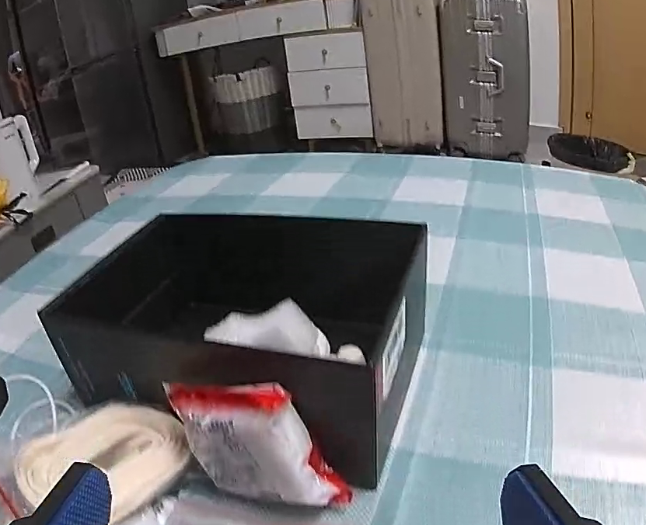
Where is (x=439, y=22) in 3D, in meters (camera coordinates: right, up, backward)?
(0.450, 0.950, -1.656)

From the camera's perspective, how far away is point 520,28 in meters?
1.529

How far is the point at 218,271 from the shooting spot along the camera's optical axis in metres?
0.309

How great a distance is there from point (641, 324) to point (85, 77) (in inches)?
103.40

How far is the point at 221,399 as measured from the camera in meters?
0.168

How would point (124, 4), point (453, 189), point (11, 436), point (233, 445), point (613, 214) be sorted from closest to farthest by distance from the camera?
point (233, 445) → point (11, 436) → point (613, 214) → point (453, 189) → point (124, 4)

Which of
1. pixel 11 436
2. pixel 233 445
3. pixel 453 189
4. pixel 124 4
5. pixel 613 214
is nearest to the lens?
pixel 233 445

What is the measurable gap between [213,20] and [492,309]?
203.3 centimetres

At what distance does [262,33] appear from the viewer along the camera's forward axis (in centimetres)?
187.2

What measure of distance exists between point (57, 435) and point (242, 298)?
0.159 metres

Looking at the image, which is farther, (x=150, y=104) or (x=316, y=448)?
(x=150, y=104)

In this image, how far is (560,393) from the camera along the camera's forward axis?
0.746ft

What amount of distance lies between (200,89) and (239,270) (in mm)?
2228

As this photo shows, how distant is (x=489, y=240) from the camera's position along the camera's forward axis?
38.3 cm

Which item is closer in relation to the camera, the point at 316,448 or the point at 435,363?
the point at 316,448

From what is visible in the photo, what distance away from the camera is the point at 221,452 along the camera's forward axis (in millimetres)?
170

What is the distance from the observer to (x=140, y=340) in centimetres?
18.9

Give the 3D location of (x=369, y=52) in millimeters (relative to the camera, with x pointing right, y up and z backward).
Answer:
(189, 855, -1794)

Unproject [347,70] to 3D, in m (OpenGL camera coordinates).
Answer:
(0.102, 0.800, -1.863)

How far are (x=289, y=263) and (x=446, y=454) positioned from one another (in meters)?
0.143

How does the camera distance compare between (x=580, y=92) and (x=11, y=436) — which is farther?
(x=580, y=92)

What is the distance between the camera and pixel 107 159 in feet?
7.916

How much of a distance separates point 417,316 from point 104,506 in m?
0.178
